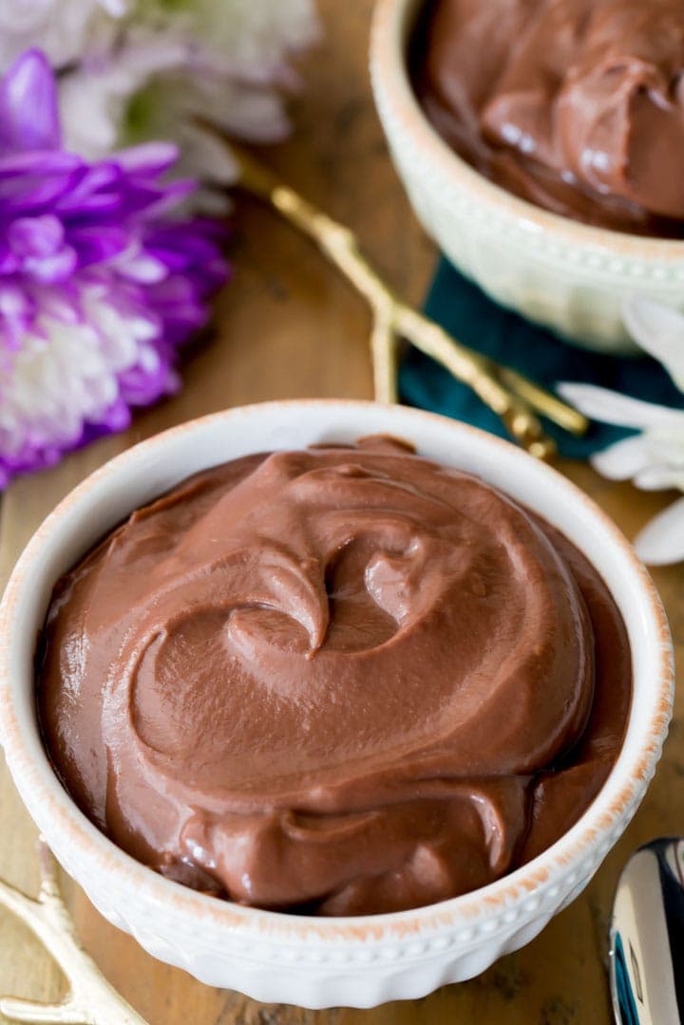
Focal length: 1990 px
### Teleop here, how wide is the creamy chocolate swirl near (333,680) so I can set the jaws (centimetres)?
9.3 centimetres

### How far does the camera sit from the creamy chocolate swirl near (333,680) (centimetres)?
Close to 30.9 centimetres.

